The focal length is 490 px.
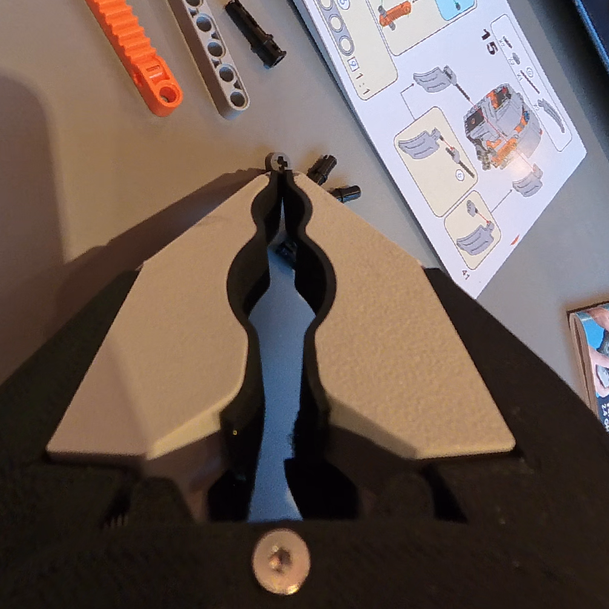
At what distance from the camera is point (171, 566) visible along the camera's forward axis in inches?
2.16

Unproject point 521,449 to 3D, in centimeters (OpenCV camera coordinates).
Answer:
(2.9, 1.8, 7.0)

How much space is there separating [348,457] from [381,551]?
2.0 cm

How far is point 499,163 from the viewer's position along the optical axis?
208mm

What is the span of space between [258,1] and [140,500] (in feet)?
0.498

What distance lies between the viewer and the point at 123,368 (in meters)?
0.078

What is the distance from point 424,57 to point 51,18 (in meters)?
0.137

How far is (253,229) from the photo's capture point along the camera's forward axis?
106mm

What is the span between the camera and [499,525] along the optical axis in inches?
2.47

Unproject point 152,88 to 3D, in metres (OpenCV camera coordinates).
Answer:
(-0.041, -0.060, 0.122)

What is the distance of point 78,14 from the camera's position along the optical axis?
119 mm

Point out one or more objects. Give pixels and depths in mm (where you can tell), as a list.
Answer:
- black pin (255, 33): 142 mm
- small grey pin (277, 161)
- orange toothed bar (116, 14): 119 mm

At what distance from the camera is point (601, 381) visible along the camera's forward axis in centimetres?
23.0

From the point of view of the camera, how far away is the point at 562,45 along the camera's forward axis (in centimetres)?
24.4
